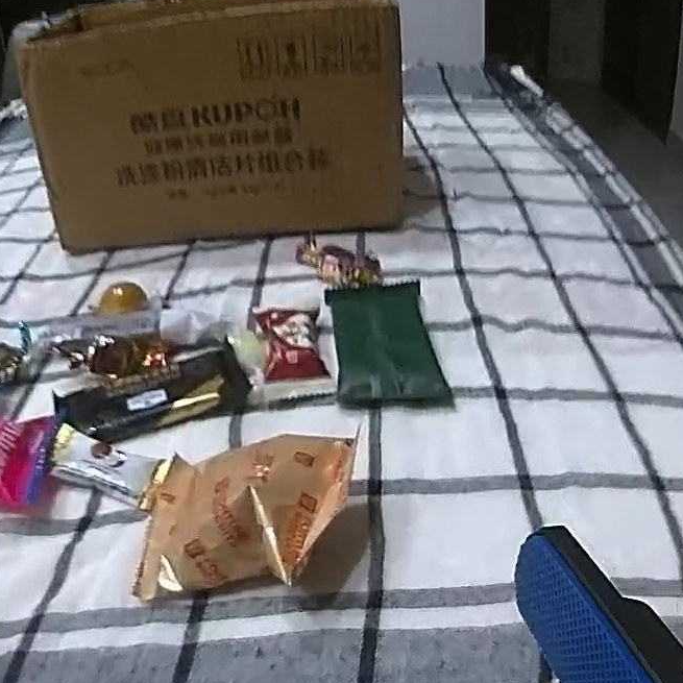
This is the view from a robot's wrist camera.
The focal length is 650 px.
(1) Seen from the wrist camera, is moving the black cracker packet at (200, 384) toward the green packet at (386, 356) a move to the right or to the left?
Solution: right
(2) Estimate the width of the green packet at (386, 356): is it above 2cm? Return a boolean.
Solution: true
